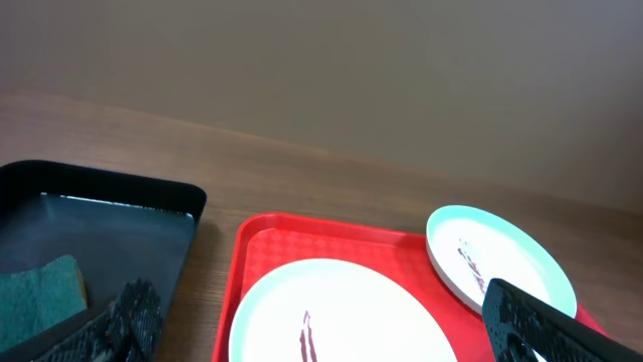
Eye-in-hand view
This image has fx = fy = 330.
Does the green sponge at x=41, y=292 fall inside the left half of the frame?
yes
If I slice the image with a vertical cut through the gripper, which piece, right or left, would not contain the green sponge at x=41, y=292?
right
